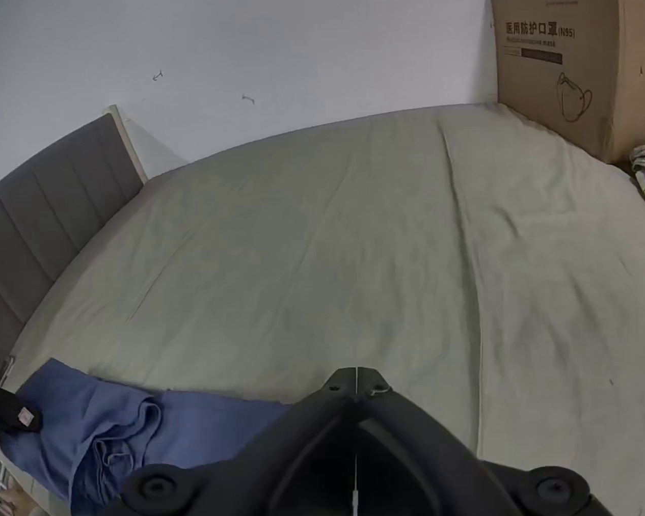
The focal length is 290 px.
- Depth to pixel (199, 283), please.
- Approx. 16.3 in
- I'm checking: pixel (279, 99) further than 80 in from the camera? Write 1 for yes and 0 for no.
- 0
- Can you tell if pixel (601, 302) is closer to the camera than pixel (133, 147)? Write 1 for yes and 0 for no.
- 1
- Depth estimate for pixel (110, 204), please.
- Approx. 35.7 in
- Which is nearer to us in this shot, pixel (192, 109) or pixel (439, 119)?
- Pixel (439, 119)
